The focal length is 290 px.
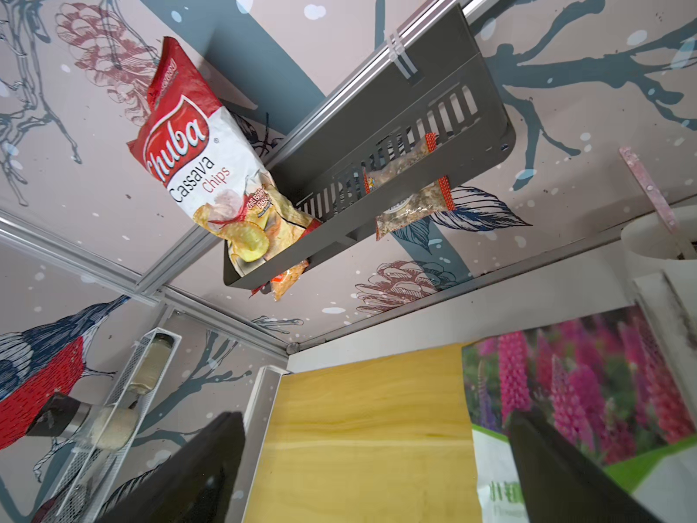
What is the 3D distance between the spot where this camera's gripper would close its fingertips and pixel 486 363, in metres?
0.093

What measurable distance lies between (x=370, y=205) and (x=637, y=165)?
0.330 metres

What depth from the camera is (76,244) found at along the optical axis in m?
0.662

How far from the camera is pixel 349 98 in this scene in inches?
12.71

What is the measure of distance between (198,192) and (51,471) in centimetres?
56.7

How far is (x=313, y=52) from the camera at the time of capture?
0.361 meters

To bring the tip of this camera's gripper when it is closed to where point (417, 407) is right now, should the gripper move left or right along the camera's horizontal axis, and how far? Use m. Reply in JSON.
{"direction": "right", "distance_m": 0.034}

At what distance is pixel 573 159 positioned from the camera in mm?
416

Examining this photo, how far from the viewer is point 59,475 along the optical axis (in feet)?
1.834

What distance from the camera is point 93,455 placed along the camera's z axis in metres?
0.559

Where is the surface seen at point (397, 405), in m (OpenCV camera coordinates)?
(0.033, 0.087, 0.190)

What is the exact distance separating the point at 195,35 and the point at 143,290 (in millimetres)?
530

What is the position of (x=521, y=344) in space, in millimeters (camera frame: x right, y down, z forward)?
(94, 42, 151)

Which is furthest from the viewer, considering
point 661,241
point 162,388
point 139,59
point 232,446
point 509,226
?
point 162,388

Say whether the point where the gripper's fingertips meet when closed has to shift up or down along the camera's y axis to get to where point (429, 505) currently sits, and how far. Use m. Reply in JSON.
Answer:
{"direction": "down", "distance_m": 0.068}

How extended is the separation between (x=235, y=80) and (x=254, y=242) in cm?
20.2

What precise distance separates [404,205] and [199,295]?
2.246ft

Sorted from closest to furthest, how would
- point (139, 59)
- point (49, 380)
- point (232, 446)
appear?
point (232, 446), point (139, 59), point (49, 380)

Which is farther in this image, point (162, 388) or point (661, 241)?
point (162, 388)

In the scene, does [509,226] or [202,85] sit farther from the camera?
[509,226]

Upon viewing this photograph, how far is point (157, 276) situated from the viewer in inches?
25.52

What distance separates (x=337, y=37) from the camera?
346 mm

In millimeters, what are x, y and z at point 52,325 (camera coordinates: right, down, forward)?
(-572, 116, 630)

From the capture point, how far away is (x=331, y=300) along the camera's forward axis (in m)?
0.765

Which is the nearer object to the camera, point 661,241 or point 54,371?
point 661,241

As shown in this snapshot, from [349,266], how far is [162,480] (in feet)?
1.964

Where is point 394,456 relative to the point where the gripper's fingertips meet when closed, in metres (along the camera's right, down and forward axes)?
(0.019, 0.059, 0.080)
